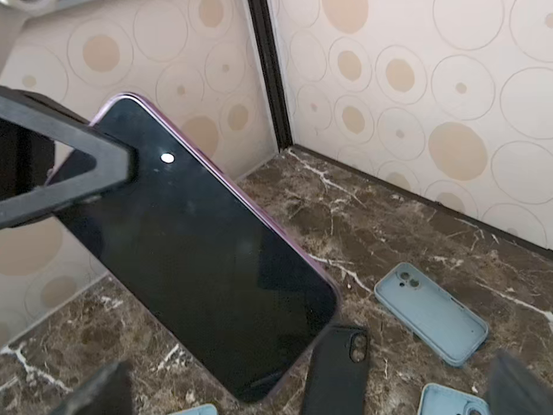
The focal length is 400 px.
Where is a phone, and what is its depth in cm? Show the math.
Position in the image: (196, 254)
Opposite edges: (138, 299), (242, 192)
Size in the image = sqrt((242 - 138)^2 + (299 - 192)^2) = 149 px
Physical size: about 7.2 cm
Distance from the camera = focal length * physical size / size in the image = 400 * 7.2 / 149 = 19.3 cm
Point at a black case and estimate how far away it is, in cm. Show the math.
Position in the image: (332, 393)
Opposite edges: (305, 386), (365, 395)
Size in the image = sqrt((365 - 305)^2 + (395 - 386)^2) = 61 px
Physical size: about 7.4 cm
Distance from the camera = focal length * physical size / size in the image = 400 * 7.4 / 61 = 48.5 cm
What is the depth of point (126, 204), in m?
0.194
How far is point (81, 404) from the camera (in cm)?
7.6
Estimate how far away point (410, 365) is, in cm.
50.0
